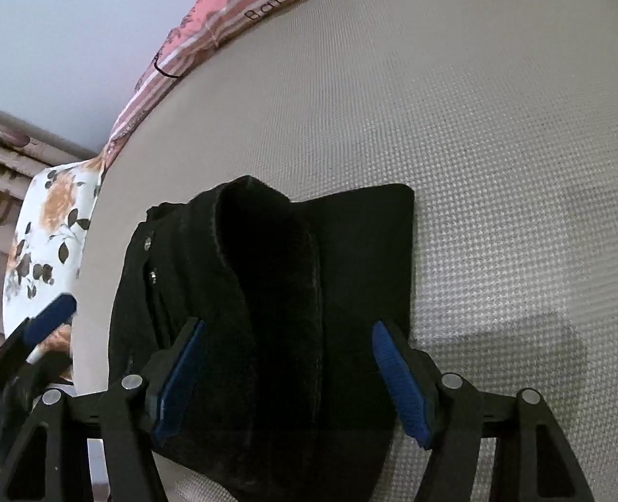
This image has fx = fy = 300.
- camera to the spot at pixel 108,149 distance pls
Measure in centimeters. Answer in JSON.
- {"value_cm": 59.4}
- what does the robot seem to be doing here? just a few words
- folding a dark garment
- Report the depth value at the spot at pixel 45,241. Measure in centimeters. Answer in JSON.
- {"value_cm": 56.4}
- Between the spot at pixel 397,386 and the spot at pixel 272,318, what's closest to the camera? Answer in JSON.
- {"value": "spot at pixel 397,386"}
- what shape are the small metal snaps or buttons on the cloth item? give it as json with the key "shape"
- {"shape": "round"}
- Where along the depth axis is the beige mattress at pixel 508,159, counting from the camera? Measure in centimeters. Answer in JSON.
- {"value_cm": 11.9}
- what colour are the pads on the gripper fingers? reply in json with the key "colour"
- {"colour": "blue"}
